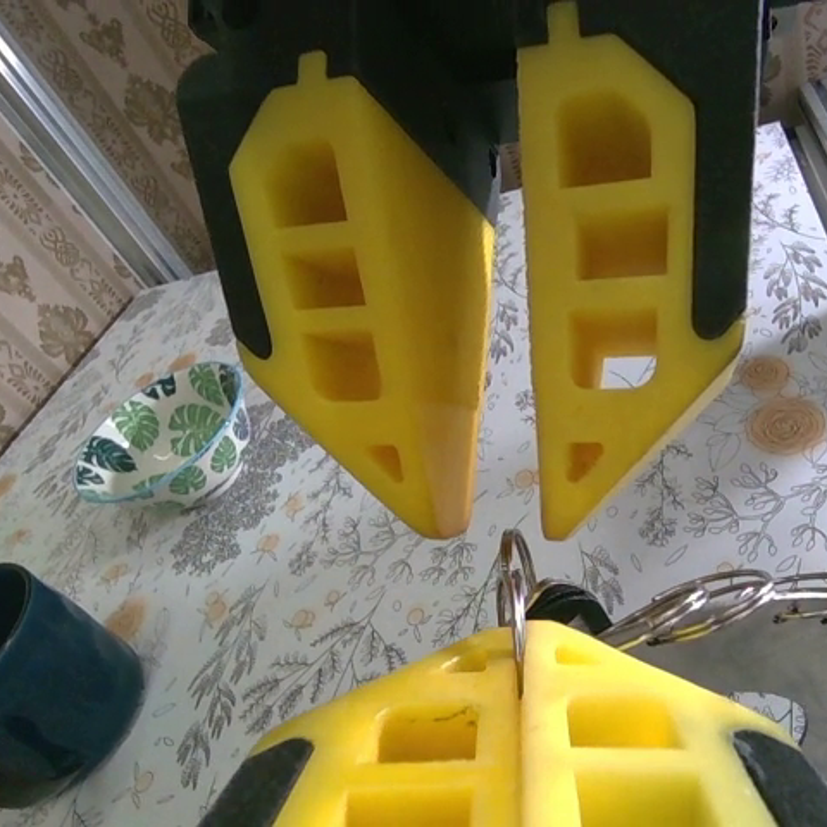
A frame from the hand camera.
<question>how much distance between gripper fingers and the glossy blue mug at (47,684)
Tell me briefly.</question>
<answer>Roughly 30.8 cm.</answer>
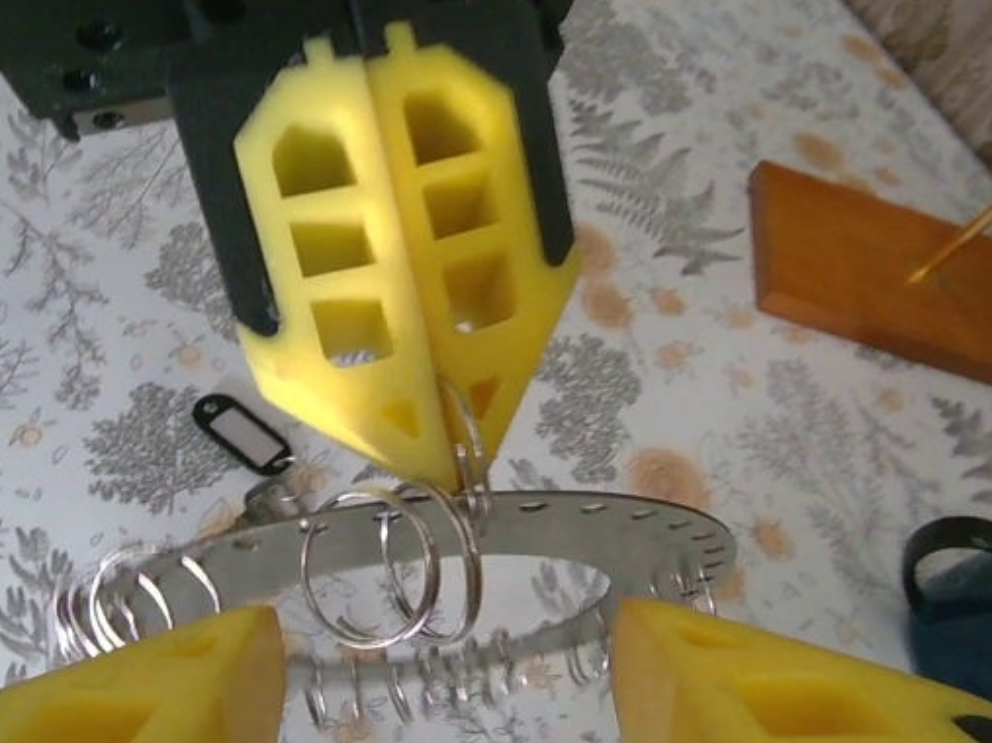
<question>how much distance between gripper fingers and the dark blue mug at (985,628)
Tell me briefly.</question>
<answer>Roughly 30.7 cm.</answer>
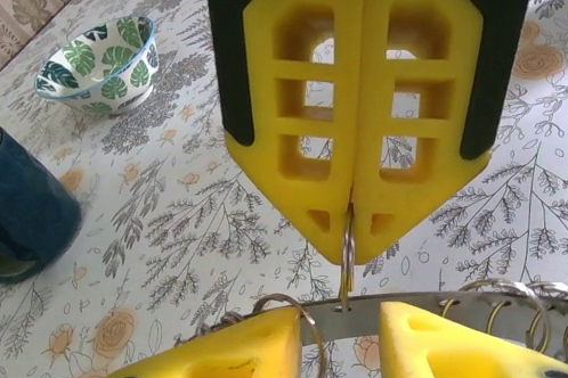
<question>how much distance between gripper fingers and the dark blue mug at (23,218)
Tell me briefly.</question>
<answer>Roughly 29.1 cm.</answer>
